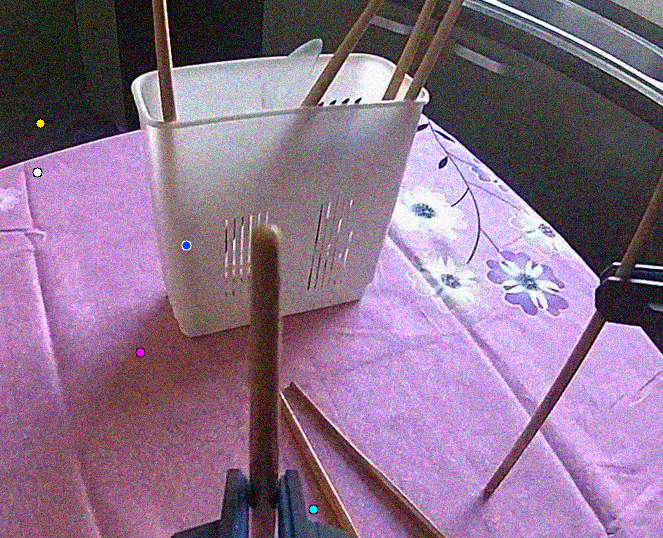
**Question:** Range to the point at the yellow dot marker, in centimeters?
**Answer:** 165cm

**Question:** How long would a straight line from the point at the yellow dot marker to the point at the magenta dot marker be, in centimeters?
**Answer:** 172cm

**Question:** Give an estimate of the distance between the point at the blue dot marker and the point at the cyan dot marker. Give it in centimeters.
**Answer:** 16cm

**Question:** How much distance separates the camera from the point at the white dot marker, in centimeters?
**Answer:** 44cm

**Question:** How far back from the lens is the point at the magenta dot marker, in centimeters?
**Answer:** 32cm

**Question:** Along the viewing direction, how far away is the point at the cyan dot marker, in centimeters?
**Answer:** 26cm

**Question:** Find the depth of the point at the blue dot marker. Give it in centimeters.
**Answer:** 27cm

